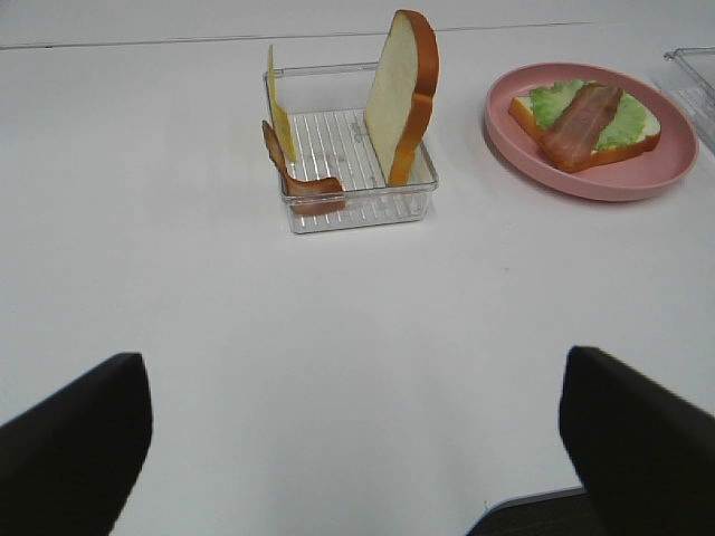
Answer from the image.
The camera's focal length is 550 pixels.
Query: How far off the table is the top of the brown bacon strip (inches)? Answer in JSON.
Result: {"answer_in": 1.4}
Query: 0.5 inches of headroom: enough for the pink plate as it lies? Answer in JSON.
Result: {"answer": false}
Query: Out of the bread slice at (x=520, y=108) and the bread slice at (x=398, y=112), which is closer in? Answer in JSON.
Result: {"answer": "bread slice at (x=398, y=112)"}
